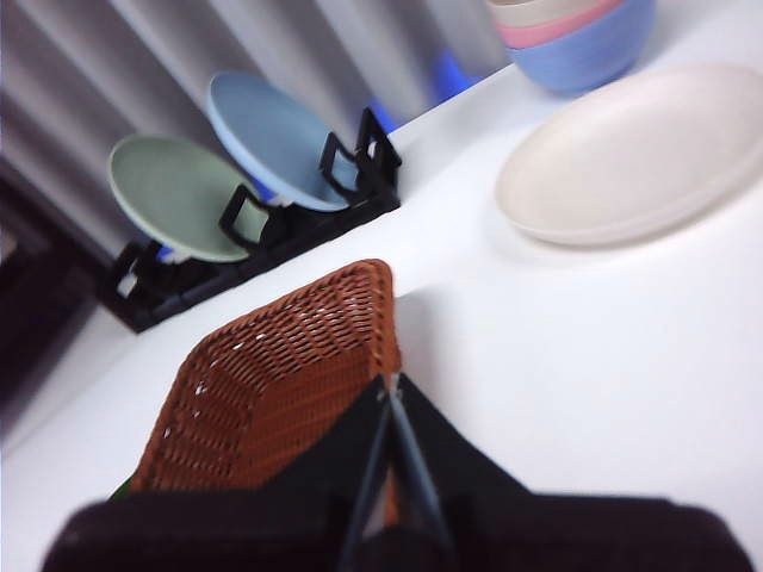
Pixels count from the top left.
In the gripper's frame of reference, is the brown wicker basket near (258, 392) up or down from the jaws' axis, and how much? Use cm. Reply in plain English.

Move the gripper 17.0 centimeters down.

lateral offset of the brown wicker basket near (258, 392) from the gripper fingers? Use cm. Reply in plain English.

Approximately 10.9 centimeters to the left.

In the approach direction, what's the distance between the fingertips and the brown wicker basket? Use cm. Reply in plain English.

27.5 centimeters.

